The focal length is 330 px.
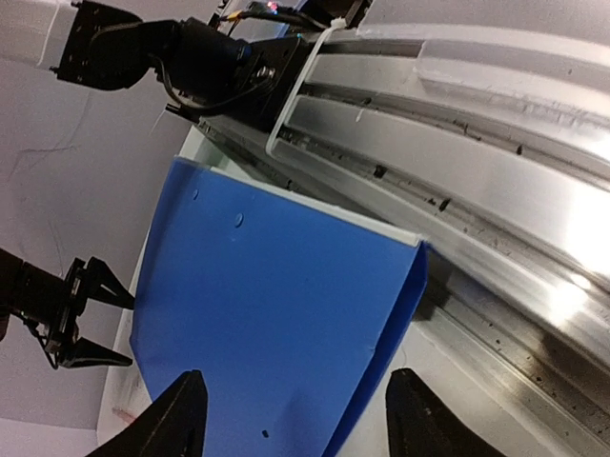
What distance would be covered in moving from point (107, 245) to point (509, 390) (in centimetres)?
51.4

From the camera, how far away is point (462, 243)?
0.092 m

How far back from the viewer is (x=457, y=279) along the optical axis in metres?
0.096

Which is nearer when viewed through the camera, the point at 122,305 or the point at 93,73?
the point at 93,73

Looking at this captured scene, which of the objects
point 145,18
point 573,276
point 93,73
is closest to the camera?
point 573,276

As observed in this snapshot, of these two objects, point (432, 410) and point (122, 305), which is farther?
point (122, 305)

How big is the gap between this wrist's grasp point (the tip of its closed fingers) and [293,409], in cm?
4.0

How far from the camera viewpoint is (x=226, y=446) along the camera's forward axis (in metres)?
0.153

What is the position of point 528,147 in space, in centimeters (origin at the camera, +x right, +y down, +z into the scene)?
(7.1, -2.3, 7.9)

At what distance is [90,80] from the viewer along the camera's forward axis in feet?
0.614

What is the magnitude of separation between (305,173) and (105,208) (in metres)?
0.386

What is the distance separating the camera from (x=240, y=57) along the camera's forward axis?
235mm

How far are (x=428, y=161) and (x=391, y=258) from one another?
37 mm

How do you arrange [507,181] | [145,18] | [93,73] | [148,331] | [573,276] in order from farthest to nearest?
[145,18]
[148,331]
[93,73]
[507,181]
[573,276]

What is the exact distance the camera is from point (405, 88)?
0.398 ft

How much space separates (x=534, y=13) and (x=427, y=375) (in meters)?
0.138

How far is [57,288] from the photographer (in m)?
0.279

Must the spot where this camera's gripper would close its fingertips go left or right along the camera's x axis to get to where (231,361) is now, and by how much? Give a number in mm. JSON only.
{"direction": "left", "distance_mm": 35}

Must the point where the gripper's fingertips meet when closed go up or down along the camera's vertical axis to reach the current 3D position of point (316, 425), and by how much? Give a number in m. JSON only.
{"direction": "down", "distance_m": 0.027}

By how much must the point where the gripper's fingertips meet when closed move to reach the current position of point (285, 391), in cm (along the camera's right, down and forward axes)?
(-0.4, 2.1, 3.6)

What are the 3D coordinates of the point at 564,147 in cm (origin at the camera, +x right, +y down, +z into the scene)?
(7.7, -2.2, 6.9)

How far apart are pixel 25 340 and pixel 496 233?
67.7cm

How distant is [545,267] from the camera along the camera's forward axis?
70 mm

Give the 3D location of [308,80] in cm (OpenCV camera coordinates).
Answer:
(0.8, -8.5, 18.2)

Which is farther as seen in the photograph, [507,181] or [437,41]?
[437,41]

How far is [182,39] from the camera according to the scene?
20.3 centimetres

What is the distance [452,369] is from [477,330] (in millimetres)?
16
